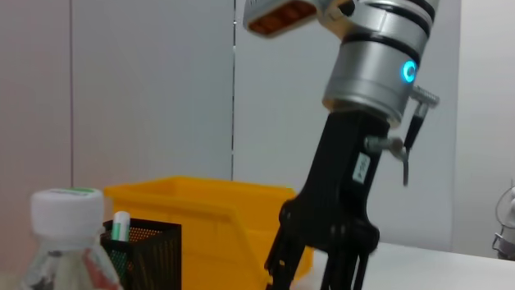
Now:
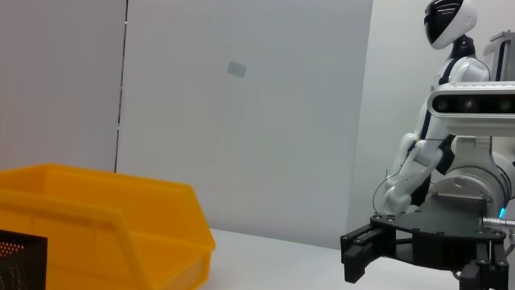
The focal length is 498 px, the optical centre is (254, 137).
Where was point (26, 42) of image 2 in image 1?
[157, 77]
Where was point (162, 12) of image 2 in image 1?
[265, 41]
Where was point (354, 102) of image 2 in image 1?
[451, 107]
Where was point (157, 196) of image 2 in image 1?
[266, 198]
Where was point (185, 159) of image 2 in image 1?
[292, 170]
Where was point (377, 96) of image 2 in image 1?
[496, 102]
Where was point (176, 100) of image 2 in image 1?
[281, 118]
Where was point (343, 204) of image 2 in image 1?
[446, 207]
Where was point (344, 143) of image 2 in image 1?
[444, 147]
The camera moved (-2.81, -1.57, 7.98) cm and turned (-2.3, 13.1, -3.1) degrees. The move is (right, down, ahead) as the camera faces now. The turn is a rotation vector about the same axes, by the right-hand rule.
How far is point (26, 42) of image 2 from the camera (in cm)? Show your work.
Same point in image 1: (157, 77)
Lens distortion: small
With the camera's turn undone = (157, 77) rotated by (2.3, -13.1, 3.1) degrees = (34, 42)
Disparity in x = 34 - 26 = 8 px, too small to triangulate
Depth by eye ≈ 61.7 cm
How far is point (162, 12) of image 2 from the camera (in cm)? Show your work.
Same point in image 1: (265, 41)
Lens distortion: small
With the camera's turn undone = (265, 41) rotated by (2.3, -13.1, 3.1) degrees = (155, 15)
Disparity in x = 155 - 162 = -7 px, too small to triangulate
Depth by eye ≈ 83.0 cm
